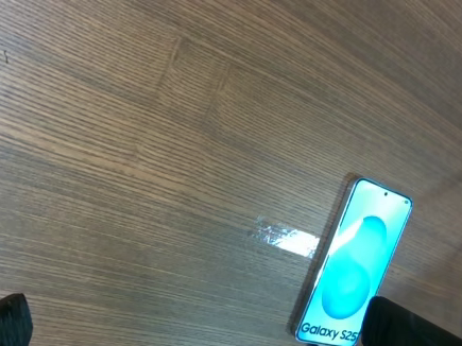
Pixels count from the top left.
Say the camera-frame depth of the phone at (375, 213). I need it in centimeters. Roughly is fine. Looks like 29 cm.
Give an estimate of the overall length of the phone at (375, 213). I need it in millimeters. Maybe 145 mm.
